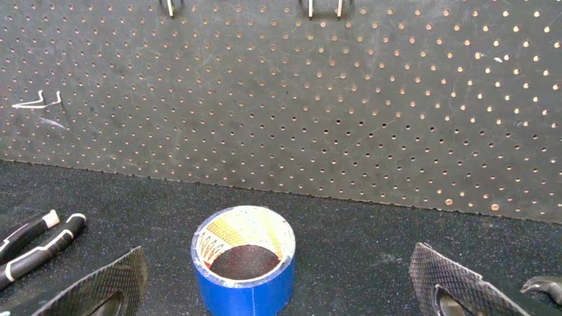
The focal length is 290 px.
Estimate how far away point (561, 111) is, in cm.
28.2
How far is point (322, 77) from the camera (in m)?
0.312
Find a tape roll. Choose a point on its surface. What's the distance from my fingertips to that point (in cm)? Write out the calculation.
Where the fingertips would meet: pixel (280, 249), depth ~ 9.9 cm
Tape roll: pixel (244, 226), depth ~ 28.0 cm
Ahead = object depth - fingertip depth = 28.0 - 9.9 = 18.1 cm
Right of the fingertips ~ -3.4 cm
Down from the fingertips ~ 3.4 cm
Total distance = sqrt(ahead**2 + right**2 + down**2) = sqrt(18.1**2 + (-3.4)**2 + 3.4**2) = 18.7 cm
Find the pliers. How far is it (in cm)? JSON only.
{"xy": [16, 266], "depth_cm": 26.3}
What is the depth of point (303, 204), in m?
0.361
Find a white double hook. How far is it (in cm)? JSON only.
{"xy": [28, 104], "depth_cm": 40.9}
